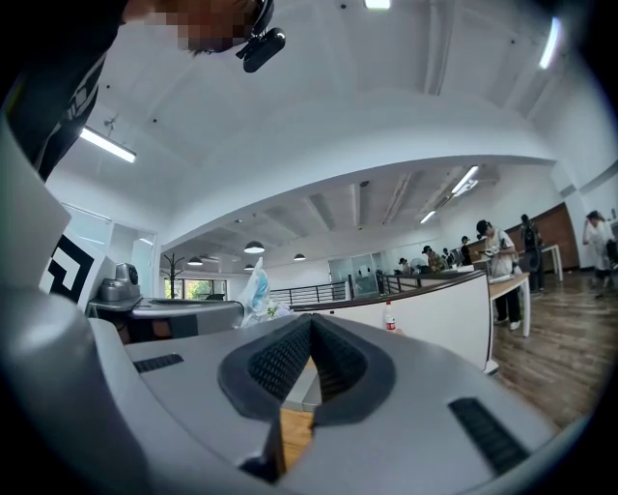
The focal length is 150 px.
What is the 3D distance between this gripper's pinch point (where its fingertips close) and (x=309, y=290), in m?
6.698

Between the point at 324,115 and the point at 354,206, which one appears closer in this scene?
the point at 324,115

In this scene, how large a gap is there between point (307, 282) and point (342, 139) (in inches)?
226.96

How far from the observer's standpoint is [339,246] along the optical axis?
20.090 ft

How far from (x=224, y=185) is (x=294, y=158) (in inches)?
44.81

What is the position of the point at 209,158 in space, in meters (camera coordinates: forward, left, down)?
(2.199, 1.930, -1.642)

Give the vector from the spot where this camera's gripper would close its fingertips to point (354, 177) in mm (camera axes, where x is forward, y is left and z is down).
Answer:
(1249, -451, -726)

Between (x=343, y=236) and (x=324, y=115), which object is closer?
(x=324, y=115)

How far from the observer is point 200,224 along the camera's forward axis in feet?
6.124

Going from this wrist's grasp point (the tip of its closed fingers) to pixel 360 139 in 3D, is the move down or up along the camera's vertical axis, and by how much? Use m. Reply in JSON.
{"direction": "up", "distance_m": 1.192}

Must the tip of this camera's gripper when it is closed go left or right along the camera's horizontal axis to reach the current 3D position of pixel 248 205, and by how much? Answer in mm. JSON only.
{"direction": "left", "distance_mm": 718}

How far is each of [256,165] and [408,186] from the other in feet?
13.019

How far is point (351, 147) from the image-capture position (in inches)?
53.13

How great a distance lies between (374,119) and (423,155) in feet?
2.478

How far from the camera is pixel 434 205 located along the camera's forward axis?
4.109 m

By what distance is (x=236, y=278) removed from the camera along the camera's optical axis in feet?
20.141

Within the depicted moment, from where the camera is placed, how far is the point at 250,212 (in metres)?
1.755

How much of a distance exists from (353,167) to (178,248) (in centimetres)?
592.4

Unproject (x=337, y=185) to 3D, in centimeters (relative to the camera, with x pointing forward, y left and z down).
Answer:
(145.7, -28.3, -62.4)

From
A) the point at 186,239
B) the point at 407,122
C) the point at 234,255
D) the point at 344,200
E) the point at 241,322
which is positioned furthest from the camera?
the point at 234,255

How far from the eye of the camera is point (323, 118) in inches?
61.52

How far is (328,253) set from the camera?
6.190 meters

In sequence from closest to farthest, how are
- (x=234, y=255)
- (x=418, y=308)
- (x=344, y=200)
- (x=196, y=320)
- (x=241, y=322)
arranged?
1. (x=196, y=320)
2. (x=241, y=322)
3. (x=418, y=308)
4. (x=344, y=200)
5. (x=234, y=255)

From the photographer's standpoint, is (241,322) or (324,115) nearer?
(241,322)

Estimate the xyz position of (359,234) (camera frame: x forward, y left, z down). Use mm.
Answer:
(5973, -2077, -423)

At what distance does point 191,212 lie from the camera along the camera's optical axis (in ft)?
6.745

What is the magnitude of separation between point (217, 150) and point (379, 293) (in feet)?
22.540
